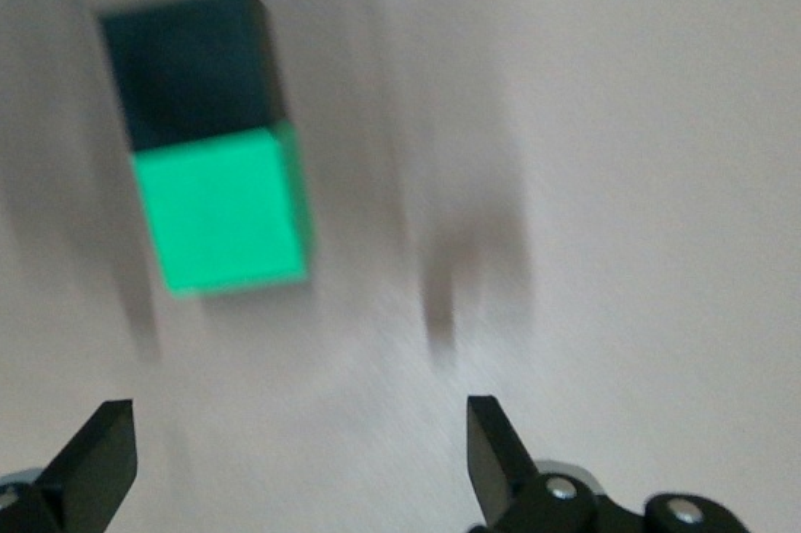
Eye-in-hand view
what in-plane offset gets the end effector aligned with the small matte black cube near (191, 67) in the wrist cam view
Report lengths in centimeters. 2.3 centimeters left and 9.4 centimeters up to line up with the small matte black cube near (191, 67).
Looking at this wrist-camera photo, should the end effector go up or down to be pointed right at the small bright green solid cube near (222, 213)? Go up to aim at the small bright green solid cube near (222, 213).
For alignment with the small bright green solid cube near (222, 213), what lateral step should the arm take (centimeters)? Probably 1.7 centimeters left.
